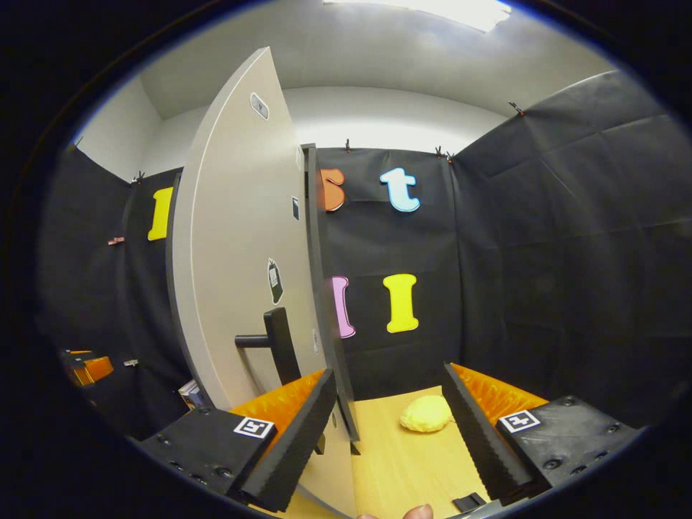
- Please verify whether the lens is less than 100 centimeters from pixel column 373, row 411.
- yes
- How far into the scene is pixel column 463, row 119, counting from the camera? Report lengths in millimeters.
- 1291 millimeters
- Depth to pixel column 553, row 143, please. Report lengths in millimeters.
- 423 millimeters
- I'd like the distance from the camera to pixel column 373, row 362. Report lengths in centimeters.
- 98.6 centimeters
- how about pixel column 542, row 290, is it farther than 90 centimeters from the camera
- no
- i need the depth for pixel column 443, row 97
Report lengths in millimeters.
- 1296 millimeters
